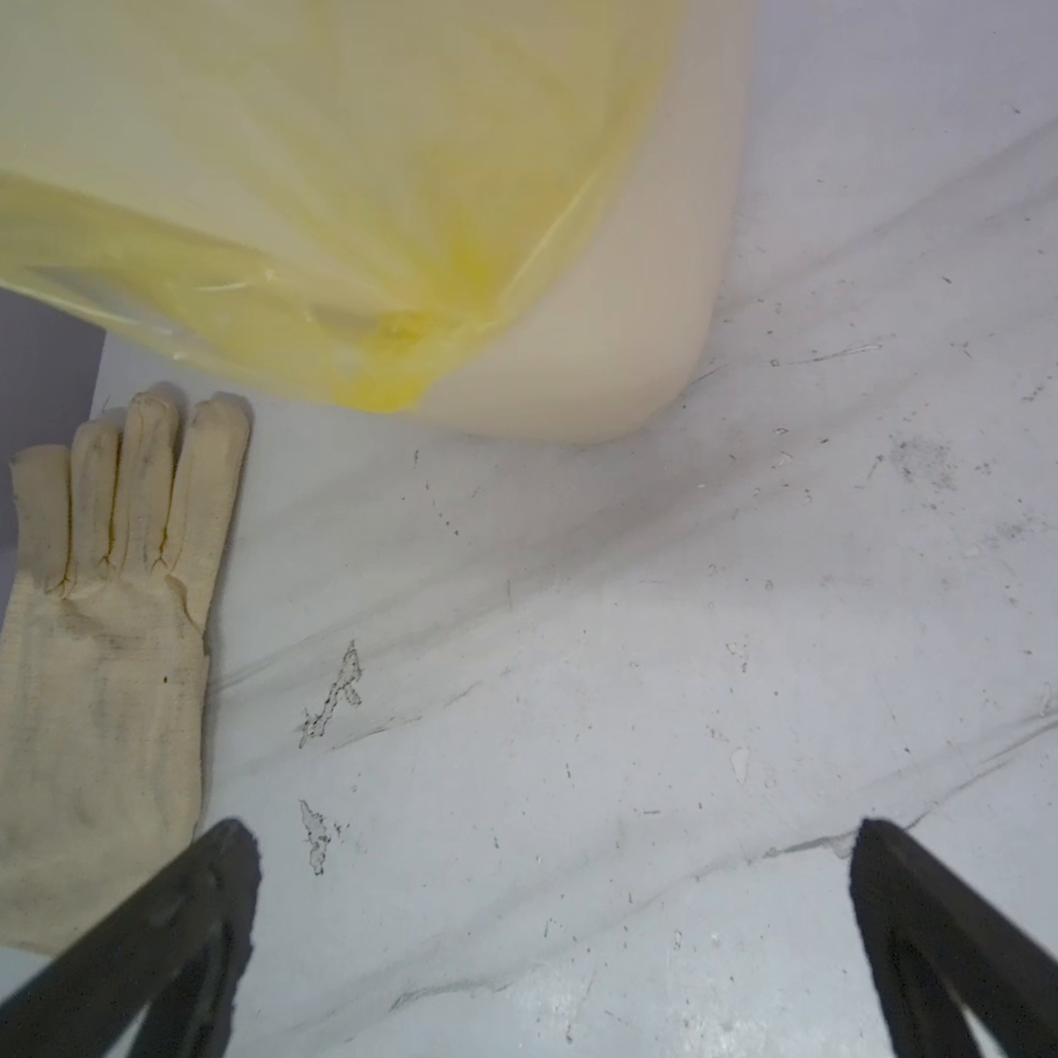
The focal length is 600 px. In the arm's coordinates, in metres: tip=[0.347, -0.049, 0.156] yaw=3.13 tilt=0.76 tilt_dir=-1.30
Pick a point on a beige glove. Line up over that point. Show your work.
Beige glove: pixel (94, 686)
Spot straight below the gripper: (646, 765)
Gap right in the image ≈ -0.256 m
Gap up in the image ≈ 0.029 m
Image right, in the arm's axes = (cos(yaw), sin(yaw)) = (cos(3.13), sin(3.13)) = (-1.000, 0.012)
Image up, in the arm's axes = (-sin(yaw), cos(yaw)) = (-0.012, -1.000)
Move = gap right × image right + gap up × image up = -0.256 × (-1.000, 0.012) + 0.029 × (-0.012, -1.000) = (0.256, -0.032) m
Target = tip + move = (0.347, -0.049) + (0.256, -0.032) = (0.603, -0.081) m
Distance to move = √(0.256² + (-0.032)²) = 0.258 m
Already lined up (within 0.02 m)? 0.258 ≥ 0.02, so no
